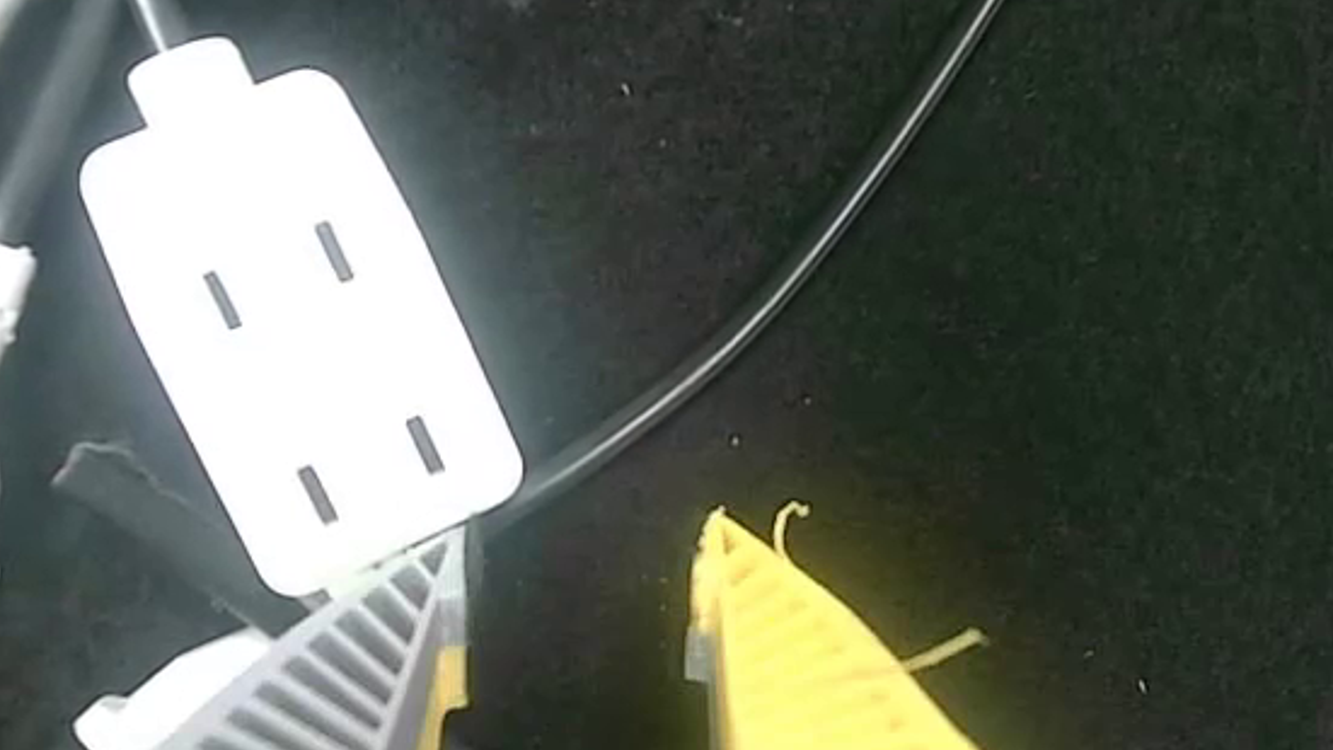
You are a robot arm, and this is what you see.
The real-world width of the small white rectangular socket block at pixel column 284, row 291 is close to 0.029 m.
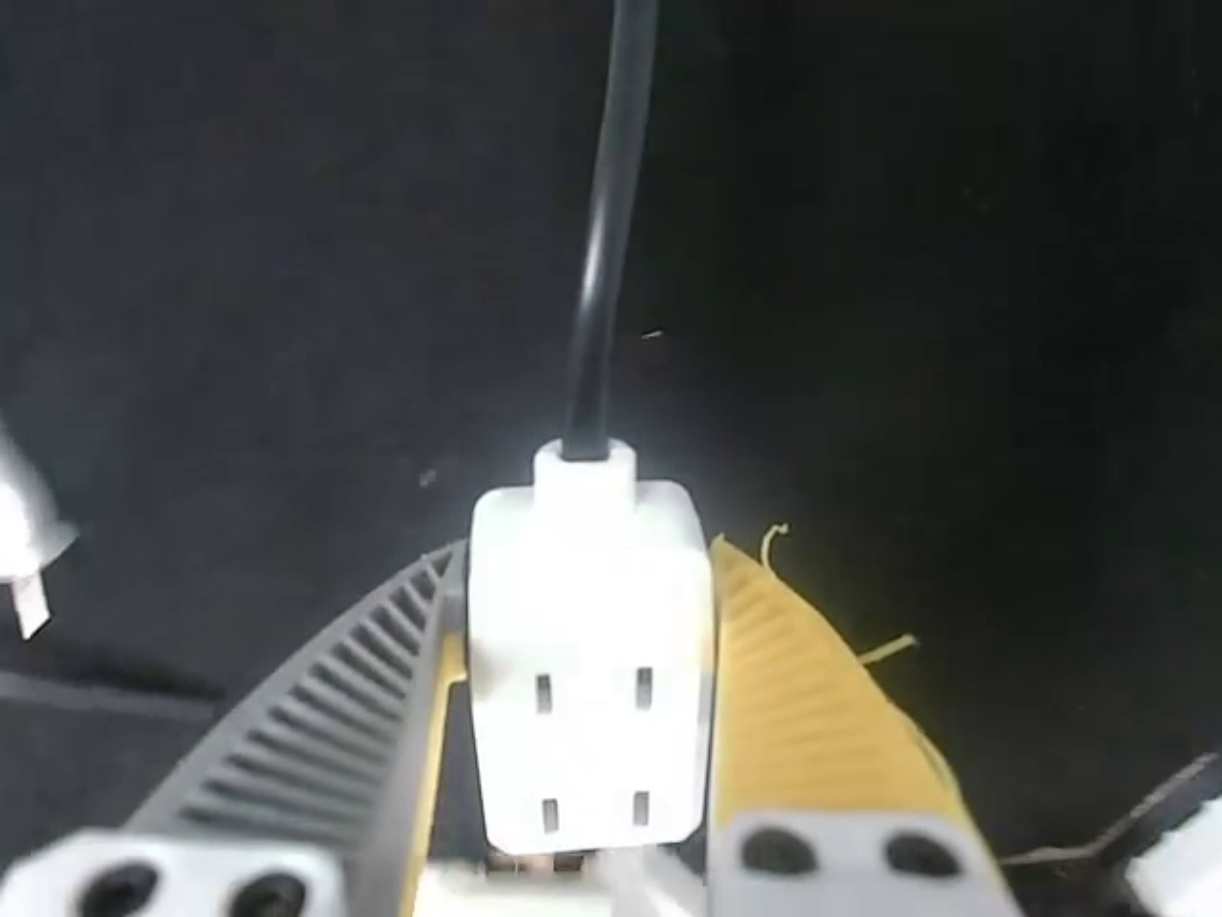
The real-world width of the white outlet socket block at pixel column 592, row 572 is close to 0.032 m.
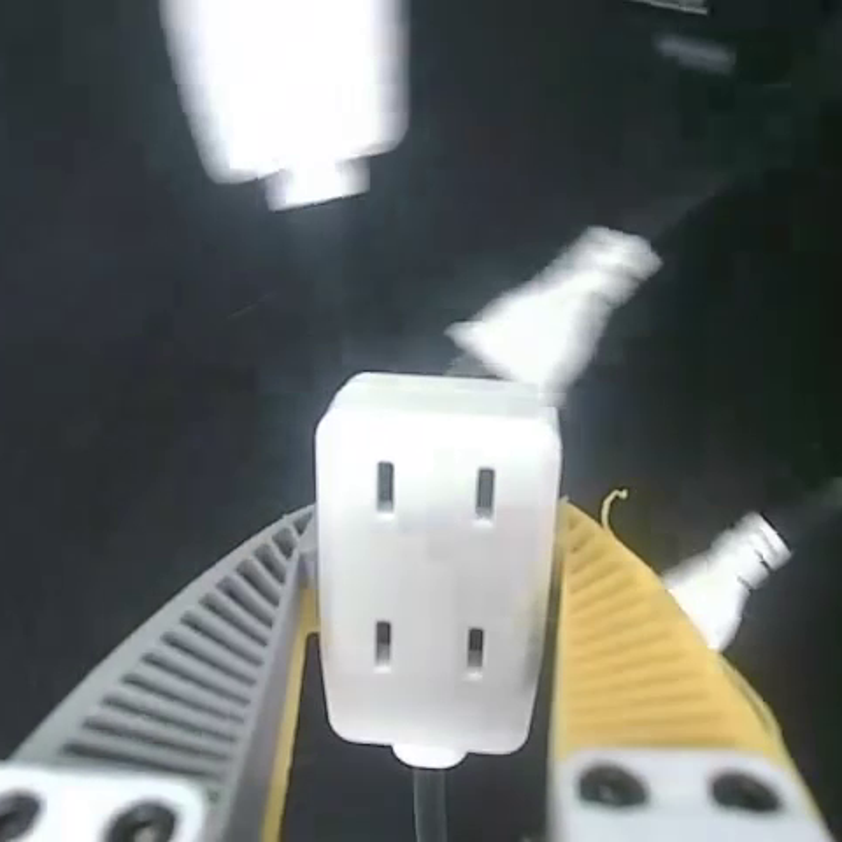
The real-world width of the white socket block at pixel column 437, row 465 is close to 0.033 m.
